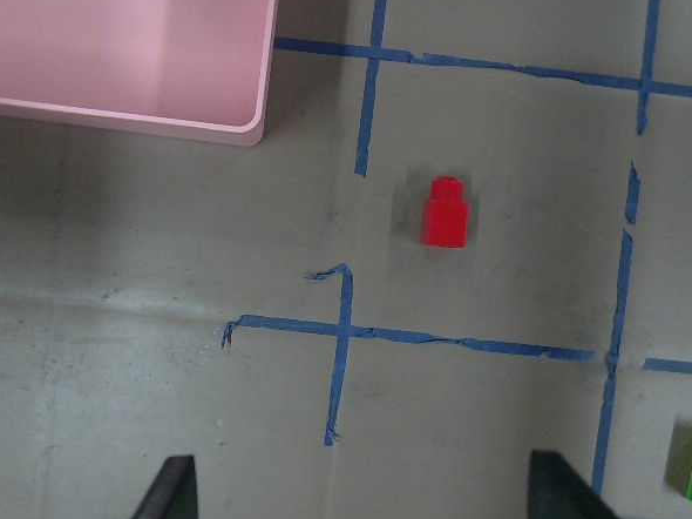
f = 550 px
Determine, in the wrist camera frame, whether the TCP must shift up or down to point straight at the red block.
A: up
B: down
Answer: A
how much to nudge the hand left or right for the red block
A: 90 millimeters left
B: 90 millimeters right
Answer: B
